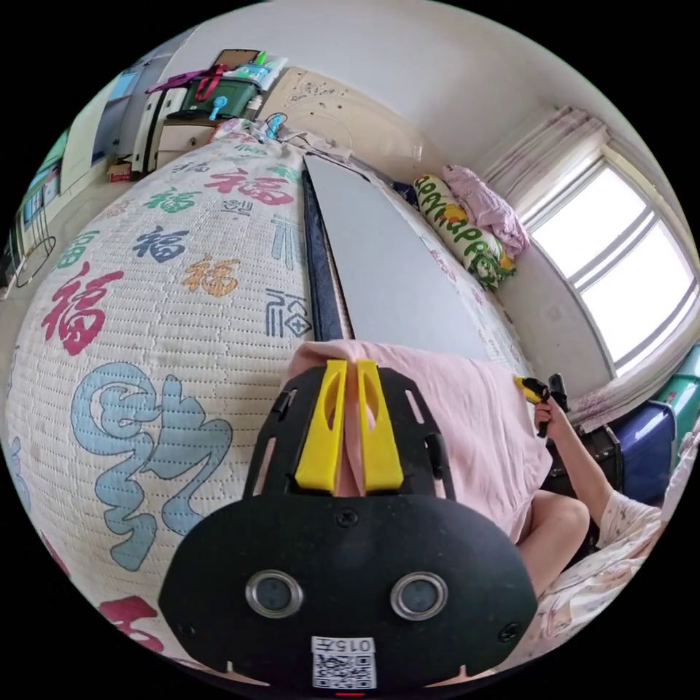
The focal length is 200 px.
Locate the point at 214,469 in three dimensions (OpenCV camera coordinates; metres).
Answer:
(-0.120, 0.095, 0.136)

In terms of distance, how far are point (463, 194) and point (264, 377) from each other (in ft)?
5.942

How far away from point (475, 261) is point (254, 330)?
147.5 centimetres

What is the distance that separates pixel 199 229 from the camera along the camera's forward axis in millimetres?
235

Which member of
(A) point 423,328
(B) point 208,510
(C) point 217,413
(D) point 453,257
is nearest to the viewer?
(B) point 208,510

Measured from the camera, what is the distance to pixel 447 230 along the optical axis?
1.220 meters

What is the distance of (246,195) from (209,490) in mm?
541

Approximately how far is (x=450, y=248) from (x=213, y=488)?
162.2cm

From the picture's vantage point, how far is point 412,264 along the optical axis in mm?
501

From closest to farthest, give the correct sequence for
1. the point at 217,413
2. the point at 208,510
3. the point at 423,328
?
the point at 208,510 < the point at 217,413 < the point at 423,328

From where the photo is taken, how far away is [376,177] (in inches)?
55.51

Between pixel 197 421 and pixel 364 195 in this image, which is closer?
pixel 197 421

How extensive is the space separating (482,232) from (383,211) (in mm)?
852

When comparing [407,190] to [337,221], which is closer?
[337,221]

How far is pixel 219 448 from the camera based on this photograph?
0.148 meters

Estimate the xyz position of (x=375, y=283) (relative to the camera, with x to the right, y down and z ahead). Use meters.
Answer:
(0.036, -0.132, 0.350)

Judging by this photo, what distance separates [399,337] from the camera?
30.8 centimetres

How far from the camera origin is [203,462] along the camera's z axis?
0.440 ft

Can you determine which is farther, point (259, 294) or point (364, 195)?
point (364, 195)

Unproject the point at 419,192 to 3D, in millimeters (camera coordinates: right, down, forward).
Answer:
(565, -1443, 1407)

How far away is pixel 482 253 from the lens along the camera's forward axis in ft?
3.637

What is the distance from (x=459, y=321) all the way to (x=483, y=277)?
3.940ft

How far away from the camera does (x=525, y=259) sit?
4.038 ft
